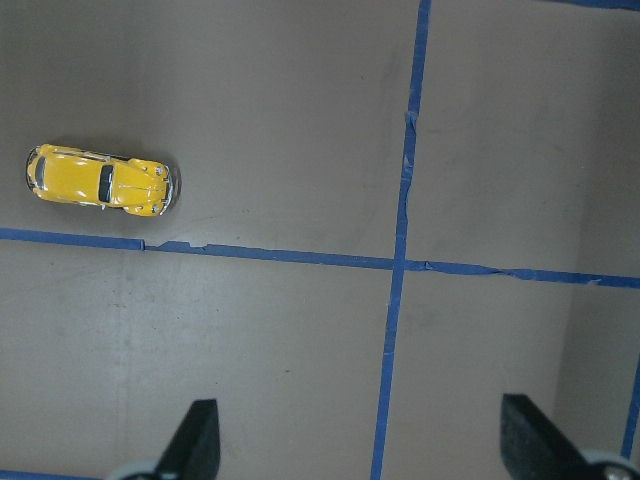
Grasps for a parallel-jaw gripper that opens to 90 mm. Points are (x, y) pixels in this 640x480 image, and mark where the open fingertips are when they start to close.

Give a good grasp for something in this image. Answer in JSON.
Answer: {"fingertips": [[101, 216], [109, 142]]}

